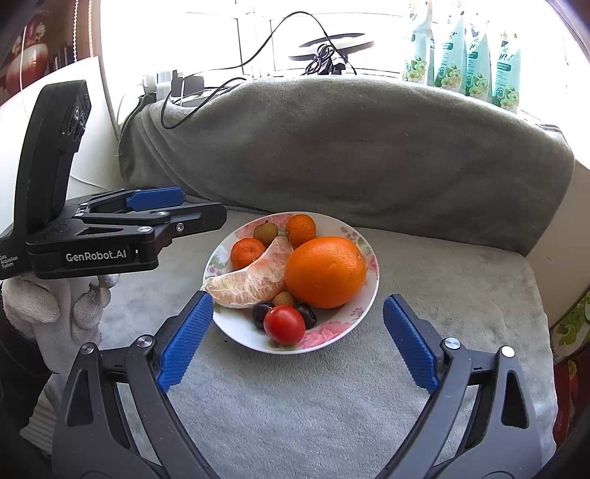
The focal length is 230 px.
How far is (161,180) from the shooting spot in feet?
1.30

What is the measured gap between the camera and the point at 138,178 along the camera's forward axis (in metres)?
0.40

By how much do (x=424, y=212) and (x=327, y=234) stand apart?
0.430ft

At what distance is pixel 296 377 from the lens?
0.17 metres

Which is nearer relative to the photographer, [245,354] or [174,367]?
[174,367]

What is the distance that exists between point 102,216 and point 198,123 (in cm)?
21.2

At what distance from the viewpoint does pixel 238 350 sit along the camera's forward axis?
0.613 feet

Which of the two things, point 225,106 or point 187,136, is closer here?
point 225,106

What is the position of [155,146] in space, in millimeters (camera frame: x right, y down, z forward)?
(-255, -156, 331)

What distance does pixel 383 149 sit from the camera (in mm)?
229

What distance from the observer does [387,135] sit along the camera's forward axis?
21.6cm

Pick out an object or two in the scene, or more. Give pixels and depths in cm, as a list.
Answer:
- tomato [284, 324]: 15.7 cm
- plate [359, 315]: 17.7 cm

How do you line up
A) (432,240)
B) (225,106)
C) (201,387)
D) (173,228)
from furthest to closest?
(432,240)
(225,106)
(201,387)
(173,228)

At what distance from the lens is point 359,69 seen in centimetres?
75.1

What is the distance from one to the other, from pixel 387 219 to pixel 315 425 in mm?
256

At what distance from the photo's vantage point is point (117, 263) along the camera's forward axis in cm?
8.3

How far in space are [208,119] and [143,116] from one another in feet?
0.64

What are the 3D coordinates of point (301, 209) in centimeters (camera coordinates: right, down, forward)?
(0.6, -3.3, 32.4)
